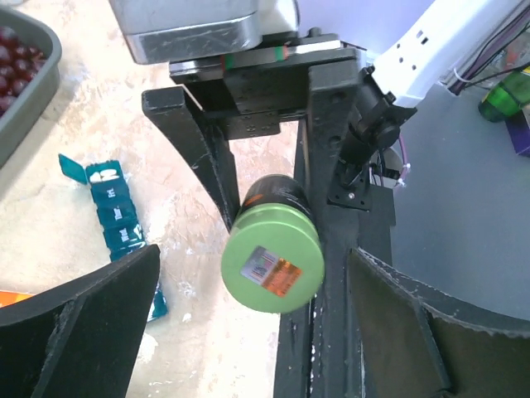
* **jaw tip to the green pill bottle at (x=273, y=259) distance:** 1 cm
